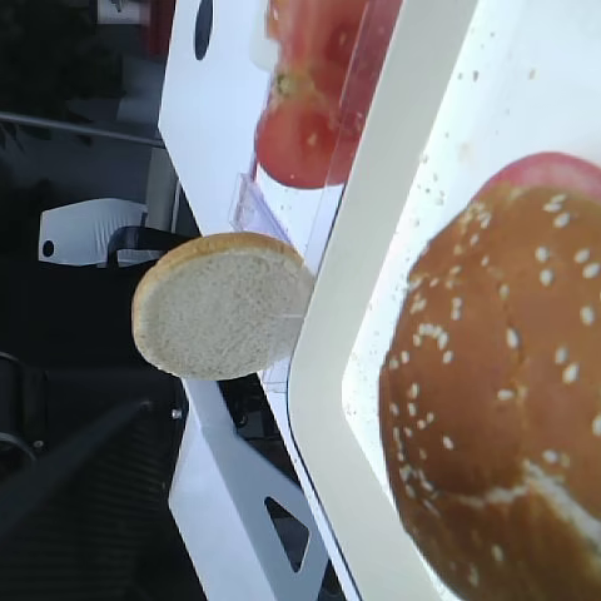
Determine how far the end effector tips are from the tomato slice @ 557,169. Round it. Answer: 3 inches
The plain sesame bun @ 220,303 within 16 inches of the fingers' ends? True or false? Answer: true
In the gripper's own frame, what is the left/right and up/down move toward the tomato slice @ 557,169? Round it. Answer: 2 inches to the right, 2 inches up
